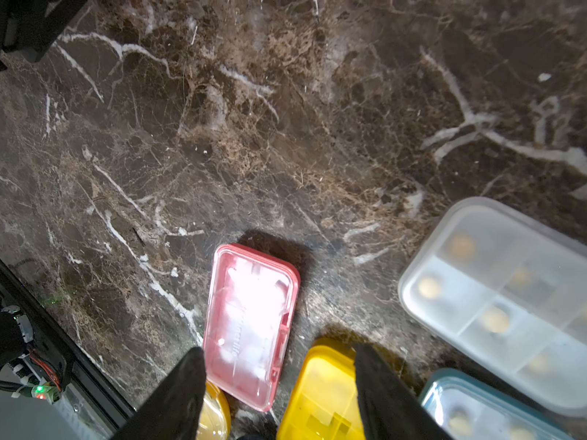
Operator: How far away from the viewer does pixel (24, 129) sit? In cm, please.
Robot: 27.3
Operator: does the camera sit more than 7.2 centimetres from pixel (542, 151)
Reply YES or NO.
Robot: YES
Operator: Calculate the distance from pixel (259, 155) to pixel (379, 190). In cm, please.
Robot: 8.6
Operator: Compared with pixel (219, 199), is pixel (379, 190) closer to the camera? Reply YES or NO.
Robot: YES
Operator: Depth estimate for pixel (252, 54), please. In cm, please.
Robot: 16.9
Operator: Need depth of pixel (259, 155) from the camera. In cm, please.
Robot: 17.9
Operator: Can you tell how far pixel (565, 334) is from the camera? In cm, please.
Robot: 12.3
